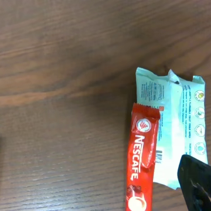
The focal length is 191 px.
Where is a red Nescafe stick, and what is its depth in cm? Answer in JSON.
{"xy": [142, 158], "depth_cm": 19.9}
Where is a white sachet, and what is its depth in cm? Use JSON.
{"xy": [183, 117], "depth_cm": 20.6}
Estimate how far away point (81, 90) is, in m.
0.25
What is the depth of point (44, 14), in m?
0.29
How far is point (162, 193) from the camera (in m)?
0.21
